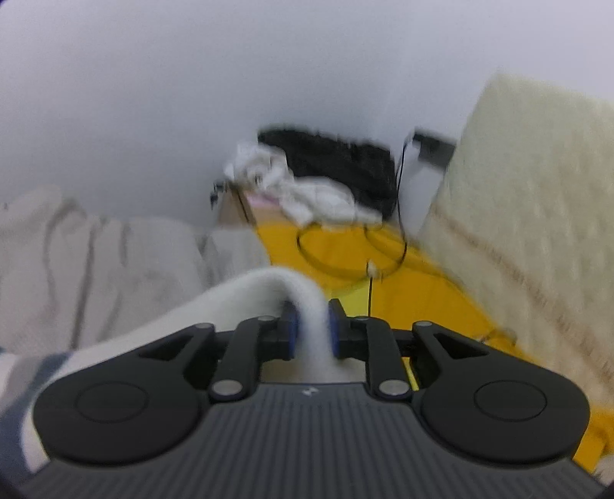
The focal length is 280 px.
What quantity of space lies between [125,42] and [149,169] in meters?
0.420

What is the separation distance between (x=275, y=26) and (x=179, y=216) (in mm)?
685

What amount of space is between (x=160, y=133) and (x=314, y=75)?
513 millimetres

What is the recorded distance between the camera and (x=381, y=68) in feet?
2.838

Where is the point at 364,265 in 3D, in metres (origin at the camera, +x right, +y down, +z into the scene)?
(0.075, 0.036, 0.392)

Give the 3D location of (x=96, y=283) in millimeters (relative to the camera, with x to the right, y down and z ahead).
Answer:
(-227, 47, 236)

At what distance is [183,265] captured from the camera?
0.274 meters

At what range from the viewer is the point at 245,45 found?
27.22 inches

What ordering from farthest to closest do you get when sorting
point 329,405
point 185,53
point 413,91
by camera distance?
point 413,91, point 185,53, point 329,405

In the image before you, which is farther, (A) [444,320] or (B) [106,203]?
(B) [106,203]

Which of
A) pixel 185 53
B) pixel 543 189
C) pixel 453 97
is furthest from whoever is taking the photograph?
pixel 453 97

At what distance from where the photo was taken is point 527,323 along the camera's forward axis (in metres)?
0.313

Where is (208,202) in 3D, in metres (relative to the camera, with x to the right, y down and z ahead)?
(-0.335, -0.122, 0.891)

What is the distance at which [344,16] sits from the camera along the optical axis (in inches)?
28.68

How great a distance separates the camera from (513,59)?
53.8cm

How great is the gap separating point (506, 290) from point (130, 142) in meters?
0.986

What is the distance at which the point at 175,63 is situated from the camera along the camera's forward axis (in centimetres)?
64.3

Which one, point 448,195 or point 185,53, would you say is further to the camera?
point 185,53

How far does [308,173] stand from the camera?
0.682 metres

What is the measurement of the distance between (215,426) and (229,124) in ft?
2.885

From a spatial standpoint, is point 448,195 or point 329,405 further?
point 448,195

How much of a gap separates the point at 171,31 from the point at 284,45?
35.1cm

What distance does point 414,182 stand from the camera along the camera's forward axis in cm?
75.4
